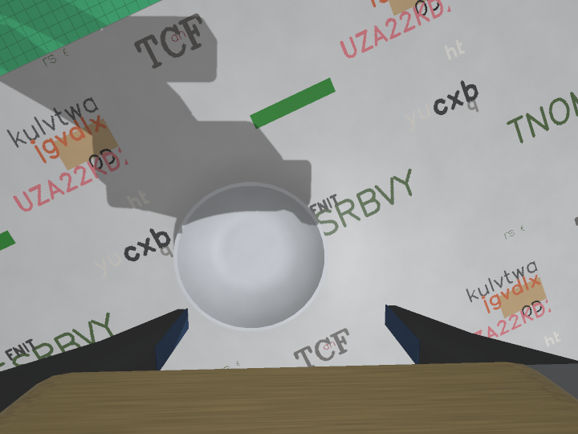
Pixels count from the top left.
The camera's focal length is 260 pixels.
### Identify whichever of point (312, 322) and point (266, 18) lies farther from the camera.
Point (312, 322) is more distant.

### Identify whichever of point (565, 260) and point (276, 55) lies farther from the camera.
Point (565, 260) is more distant.

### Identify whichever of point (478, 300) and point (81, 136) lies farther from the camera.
Point (478, 300) is more distant.

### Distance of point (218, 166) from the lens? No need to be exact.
Estimated at 24 cm.

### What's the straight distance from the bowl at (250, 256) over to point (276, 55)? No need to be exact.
Around 18 cm, point to point.

